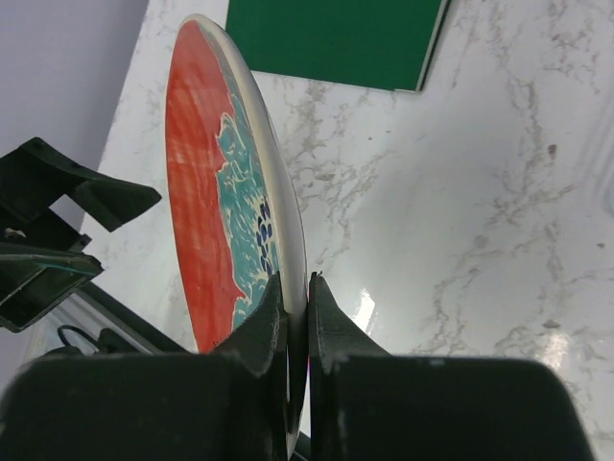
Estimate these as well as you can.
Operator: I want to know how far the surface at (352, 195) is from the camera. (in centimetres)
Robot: 44.8 cm, roughly.
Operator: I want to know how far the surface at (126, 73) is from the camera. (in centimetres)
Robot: 74.9 cm, roughly.
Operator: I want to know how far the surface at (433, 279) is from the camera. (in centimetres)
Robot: 39.3 cm, roughly.
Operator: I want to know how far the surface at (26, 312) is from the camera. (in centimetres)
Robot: 25.6 cm, roughly.
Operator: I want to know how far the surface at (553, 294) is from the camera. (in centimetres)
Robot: 34.1 cm, roughly.
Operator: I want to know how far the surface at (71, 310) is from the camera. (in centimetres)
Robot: 69.6 cm, roughly.
